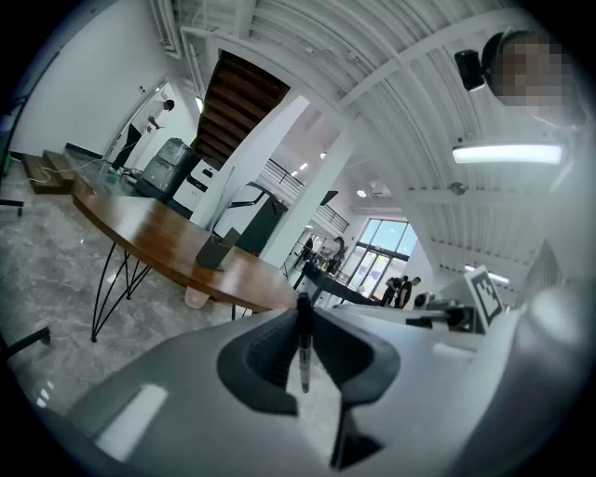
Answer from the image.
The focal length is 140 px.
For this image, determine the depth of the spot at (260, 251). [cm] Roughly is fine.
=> 177 centimetres
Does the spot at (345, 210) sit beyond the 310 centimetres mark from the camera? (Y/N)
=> Y
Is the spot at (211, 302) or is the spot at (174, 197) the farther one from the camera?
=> the spot at (174, 197)
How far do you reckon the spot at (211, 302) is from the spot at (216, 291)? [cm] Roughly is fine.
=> 114 centimetres
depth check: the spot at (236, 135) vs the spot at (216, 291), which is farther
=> the spot at (236, 135)
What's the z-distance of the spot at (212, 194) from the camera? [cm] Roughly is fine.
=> 130 centimetres
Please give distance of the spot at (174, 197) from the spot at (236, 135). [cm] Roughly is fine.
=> 157 centimetres
